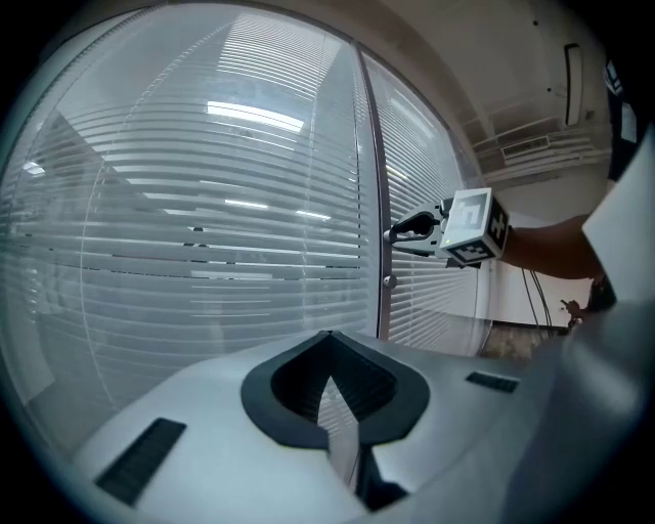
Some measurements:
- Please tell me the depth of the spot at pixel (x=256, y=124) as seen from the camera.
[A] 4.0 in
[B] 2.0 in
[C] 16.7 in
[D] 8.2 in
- D
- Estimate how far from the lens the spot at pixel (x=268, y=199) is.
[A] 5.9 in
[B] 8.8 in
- B
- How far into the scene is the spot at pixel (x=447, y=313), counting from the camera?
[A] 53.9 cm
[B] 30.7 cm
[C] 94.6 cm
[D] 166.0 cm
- A
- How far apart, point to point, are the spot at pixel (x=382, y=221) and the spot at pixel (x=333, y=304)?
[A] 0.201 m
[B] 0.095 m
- A
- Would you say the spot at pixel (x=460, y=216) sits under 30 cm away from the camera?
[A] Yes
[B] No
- A
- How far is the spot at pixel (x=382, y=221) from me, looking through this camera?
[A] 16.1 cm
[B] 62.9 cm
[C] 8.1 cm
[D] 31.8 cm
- D
